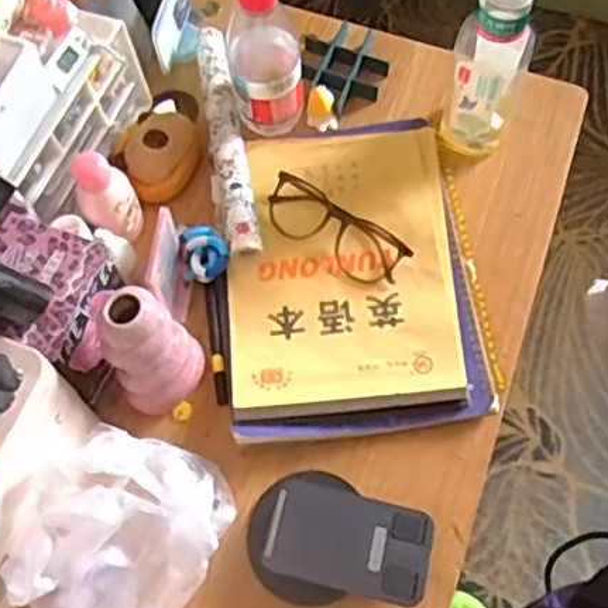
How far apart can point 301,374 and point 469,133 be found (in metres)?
0.271

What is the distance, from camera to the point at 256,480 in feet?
2.138

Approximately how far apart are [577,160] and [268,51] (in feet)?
3.621

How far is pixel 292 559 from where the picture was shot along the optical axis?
607 millimetres

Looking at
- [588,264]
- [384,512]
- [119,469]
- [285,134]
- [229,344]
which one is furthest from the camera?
[588,264]

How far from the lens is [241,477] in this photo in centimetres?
65.5

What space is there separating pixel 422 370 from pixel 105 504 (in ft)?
0.858

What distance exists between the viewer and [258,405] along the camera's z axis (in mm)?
653

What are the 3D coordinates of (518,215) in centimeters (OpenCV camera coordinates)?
(19.7, -8.2, 73.6)

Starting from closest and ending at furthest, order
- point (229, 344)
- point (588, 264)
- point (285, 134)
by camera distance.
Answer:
point (229, 344) < point (285, 134) < point (588, 264)

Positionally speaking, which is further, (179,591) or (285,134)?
(285,134)

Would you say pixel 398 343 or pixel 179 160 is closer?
pixel 398 343

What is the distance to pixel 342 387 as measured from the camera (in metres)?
0.663

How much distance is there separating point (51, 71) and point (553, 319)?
1170 mm

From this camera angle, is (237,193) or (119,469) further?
(237,193)

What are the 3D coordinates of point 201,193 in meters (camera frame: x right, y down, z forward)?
(-0.097, -0.104, 0.766)

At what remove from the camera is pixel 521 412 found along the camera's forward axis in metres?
1.439

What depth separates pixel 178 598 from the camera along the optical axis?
0.603 metres

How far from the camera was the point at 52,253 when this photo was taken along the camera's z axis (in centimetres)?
58.2

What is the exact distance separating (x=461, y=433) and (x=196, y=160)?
0.343 meters

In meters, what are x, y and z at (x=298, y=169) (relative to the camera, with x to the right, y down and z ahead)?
(-0.005, -0.125, 0.751)

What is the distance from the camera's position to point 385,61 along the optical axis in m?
0.816

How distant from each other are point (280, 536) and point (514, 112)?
461 millimetres
